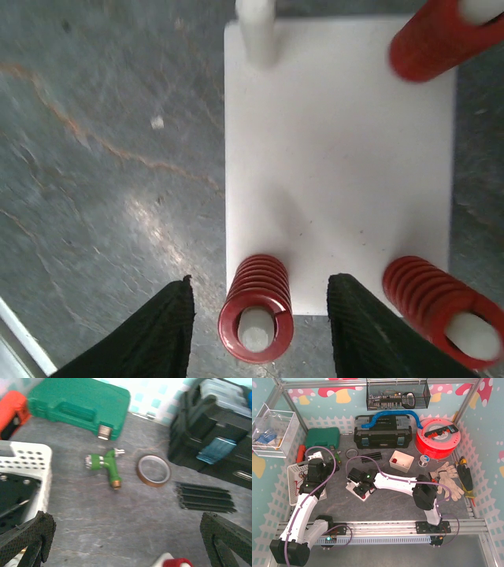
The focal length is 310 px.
the point at <44, 198> z-depth: 200 mm
nearer item, the red large spring at <256, 315> vs the white base plate at <338, 158>: The red large spring
closer to viewer the point at <294, 107> vs the point at <43, 270>: The point at <294, 107>
the point at <428, 68> depth value: 139 mm
line length the red large spring at <256, 315> to the white base plate at <338, 158>: 92 mm
